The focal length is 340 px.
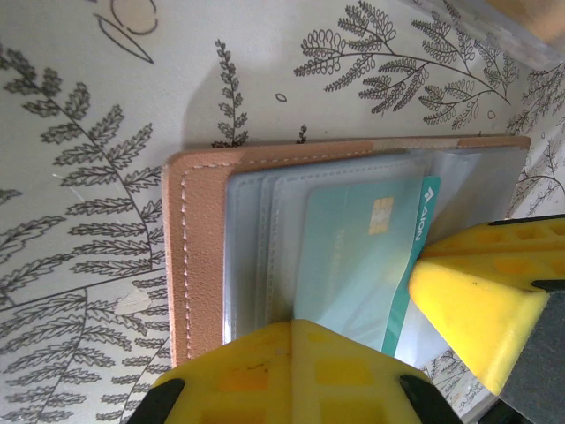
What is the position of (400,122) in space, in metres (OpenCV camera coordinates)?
(0.036, -0.028, 0.106)

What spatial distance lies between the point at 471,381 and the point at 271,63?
28.7cm

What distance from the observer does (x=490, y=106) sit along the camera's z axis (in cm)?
13.4

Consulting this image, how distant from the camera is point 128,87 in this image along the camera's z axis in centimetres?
6.1

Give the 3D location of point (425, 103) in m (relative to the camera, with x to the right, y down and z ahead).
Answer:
(0.045, -0.035, 0.111)

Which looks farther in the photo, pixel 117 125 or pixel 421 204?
pixel 421 204

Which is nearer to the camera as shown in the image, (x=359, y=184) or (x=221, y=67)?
(x=221, y=67)

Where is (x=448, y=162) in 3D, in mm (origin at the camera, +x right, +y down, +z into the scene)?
(55, -17, 116)

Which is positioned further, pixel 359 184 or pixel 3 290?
pixel 359 184

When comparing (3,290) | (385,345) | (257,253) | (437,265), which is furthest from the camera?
(385,345)

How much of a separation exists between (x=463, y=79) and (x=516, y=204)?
4.07 inches

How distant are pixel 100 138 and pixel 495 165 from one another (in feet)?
0.469

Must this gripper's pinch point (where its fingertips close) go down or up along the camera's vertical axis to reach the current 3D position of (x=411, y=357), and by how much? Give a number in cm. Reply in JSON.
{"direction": "down", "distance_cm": 3.1}

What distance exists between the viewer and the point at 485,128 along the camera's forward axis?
0.138 metres

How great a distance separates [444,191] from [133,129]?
102mm

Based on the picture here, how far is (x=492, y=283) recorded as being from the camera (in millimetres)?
93

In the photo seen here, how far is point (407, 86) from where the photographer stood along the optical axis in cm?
10.3

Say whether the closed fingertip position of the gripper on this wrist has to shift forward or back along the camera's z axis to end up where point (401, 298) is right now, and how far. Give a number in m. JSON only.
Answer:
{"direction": "forward", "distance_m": 0.029}

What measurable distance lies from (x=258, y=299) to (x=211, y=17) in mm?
63

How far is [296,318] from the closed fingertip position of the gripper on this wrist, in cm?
0.5

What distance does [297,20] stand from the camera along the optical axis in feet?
0.246

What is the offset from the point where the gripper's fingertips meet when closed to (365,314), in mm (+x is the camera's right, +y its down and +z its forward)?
(25, 0, 20)

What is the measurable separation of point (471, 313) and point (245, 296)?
6.5cm

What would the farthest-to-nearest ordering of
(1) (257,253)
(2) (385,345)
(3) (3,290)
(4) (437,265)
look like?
1. (2) (385,345)
2. (4) (437,265)
3. (1) (257,253)
4. (3) (3,290)

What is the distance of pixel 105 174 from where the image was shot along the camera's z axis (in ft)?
0.210

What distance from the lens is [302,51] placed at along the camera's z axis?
0.078m

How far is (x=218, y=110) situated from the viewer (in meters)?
0.072
